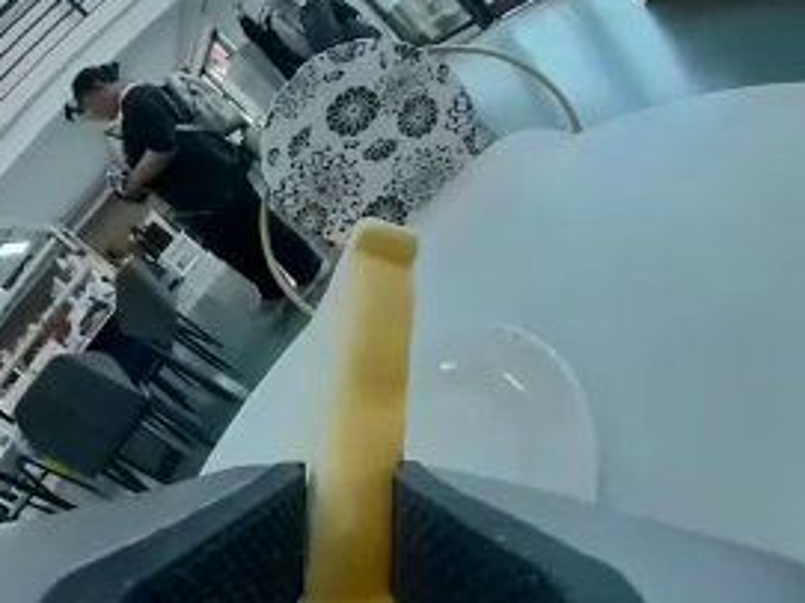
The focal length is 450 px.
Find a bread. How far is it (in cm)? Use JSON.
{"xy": [357, 414], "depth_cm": 10.6}
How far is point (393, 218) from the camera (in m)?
0.815
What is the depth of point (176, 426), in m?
2.152
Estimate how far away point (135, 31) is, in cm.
404.6
